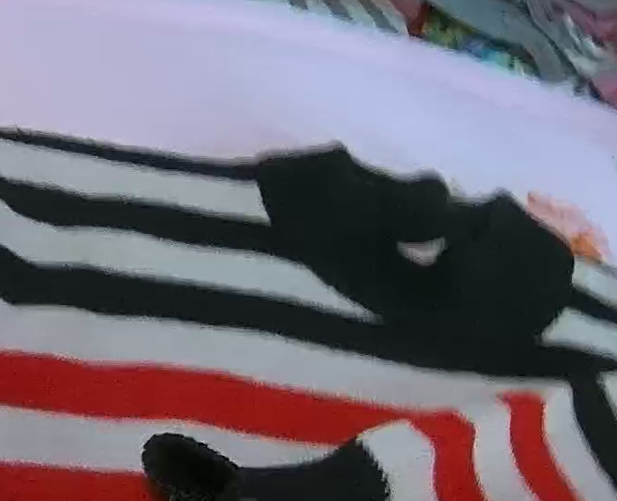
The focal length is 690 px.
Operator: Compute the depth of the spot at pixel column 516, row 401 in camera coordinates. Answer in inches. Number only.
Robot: 9
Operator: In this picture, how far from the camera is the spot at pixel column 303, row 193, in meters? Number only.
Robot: 0.28
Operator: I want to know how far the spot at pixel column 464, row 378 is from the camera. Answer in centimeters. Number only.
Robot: 23
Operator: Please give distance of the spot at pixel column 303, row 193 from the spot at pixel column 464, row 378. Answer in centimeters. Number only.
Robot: 10
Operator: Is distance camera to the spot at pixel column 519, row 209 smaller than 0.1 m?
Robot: No
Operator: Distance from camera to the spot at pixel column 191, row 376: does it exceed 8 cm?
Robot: Yes
